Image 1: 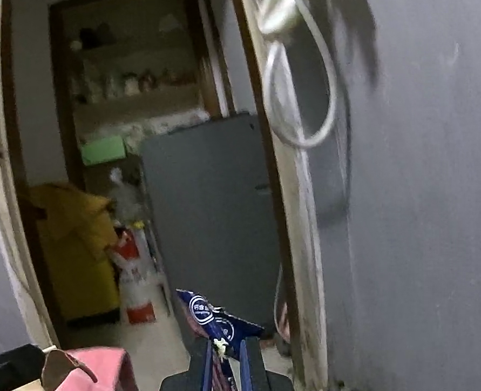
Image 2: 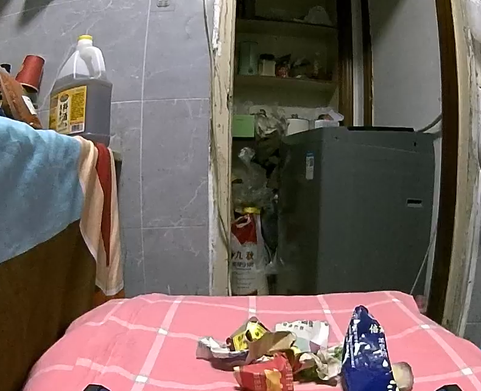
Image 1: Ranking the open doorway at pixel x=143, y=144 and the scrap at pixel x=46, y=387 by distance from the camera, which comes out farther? The open doorway
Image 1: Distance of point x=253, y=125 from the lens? 118.0 centimeters
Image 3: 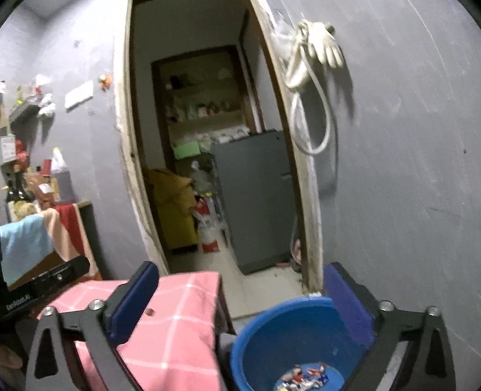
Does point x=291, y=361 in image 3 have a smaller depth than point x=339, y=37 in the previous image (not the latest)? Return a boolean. True
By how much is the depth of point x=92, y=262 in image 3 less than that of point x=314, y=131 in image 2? 72.4 centimeters
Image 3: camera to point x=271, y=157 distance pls 116.4 centimeters
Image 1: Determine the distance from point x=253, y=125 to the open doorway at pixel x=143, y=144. 39.2 centimeters
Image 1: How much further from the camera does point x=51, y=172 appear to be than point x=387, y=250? 108.1 centimeters
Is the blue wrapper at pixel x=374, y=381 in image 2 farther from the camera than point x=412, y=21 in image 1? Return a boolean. False
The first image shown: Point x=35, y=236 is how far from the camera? 76.5 centimeters
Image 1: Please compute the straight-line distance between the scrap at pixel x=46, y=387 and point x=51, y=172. 192.3 centimeters
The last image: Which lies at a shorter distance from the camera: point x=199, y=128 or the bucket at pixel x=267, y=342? The bucket at pixel x=267, y=342
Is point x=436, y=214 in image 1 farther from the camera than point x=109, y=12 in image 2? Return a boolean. False
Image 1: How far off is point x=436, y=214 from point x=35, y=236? 93.0 centimeters
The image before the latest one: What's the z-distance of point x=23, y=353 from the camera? 30.5 centimeters
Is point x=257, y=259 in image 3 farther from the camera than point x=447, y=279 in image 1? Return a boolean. True
